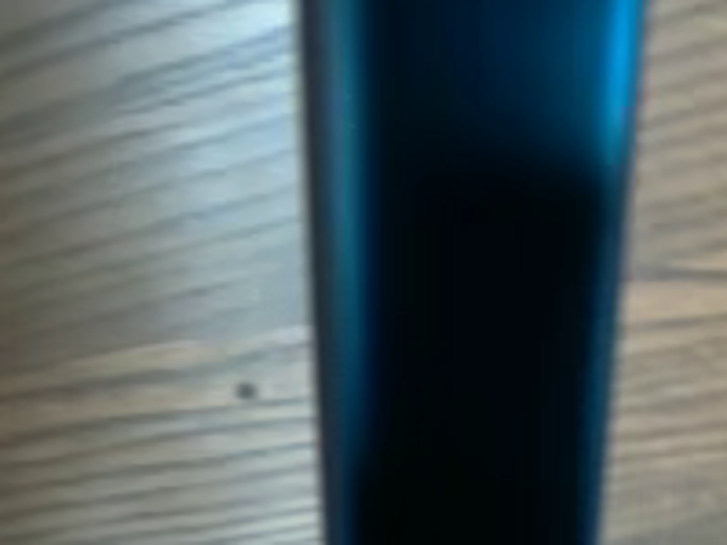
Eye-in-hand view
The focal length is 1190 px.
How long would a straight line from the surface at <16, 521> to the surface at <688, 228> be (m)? 0.183 metres
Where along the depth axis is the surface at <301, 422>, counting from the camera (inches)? 11.5 inches
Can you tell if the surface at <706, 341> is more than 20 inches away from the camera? No
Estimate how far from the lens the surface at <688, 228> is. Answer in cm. 31.0 centimetres
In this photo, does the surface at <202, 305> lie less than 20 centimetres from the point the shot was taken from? No
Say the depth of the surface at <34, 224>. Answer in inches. 10.8 inches
